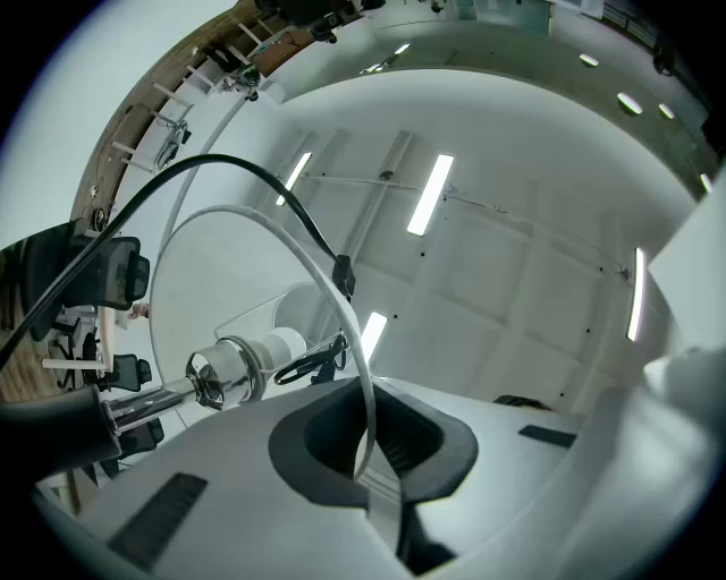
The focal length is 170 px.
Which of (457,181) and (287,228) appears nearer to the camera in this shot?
(457,181)

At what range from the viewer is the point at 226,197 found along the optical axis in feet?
9.681

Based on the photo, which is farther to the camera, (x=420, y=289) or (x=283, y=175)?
(x=283, y=175)

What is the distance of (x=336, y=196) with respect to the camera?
3109mm

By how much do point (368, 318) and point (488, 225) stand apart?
246.5 cm

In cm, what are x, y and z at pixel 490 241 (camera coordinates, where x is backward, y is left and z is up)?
(-224.7, -194.2, 78.3)

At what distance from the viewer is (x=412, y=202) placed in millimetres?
2683

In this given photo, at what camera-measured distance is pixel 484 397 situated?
2.082 m

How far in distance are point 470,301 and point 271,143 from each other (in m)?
5.198

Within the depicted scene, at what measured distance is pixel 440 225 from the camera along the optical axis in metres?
2.523

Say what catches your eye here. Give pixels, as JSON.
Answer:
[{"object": "chrome socket", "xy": [221, 375]}, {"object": "shade", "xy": [195, 289]}]

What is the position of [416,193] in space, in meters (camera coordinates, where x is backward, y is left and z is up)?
(-2.664, -0.904, 1.725)

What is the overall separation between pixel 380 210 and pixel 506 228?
2.118 meters

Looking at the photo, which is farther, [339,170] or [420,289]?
[339,170]

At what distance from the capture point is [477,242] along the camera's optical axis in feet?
7.616

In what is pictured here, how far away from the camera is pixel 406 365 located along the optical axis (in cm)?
252.8

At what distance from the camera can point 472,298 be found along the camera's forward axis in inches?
90.61

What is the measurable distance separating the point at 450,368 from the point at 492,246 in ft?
6.510
